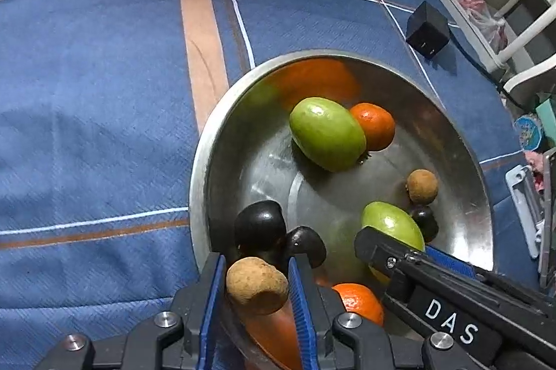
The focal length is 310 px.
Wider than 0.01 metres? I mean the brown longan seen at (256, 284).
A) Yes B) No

A) Yes

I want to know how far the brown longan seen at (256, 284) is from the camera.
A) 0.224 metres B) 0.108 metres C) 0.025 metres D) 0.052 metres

B) 0.108 metres

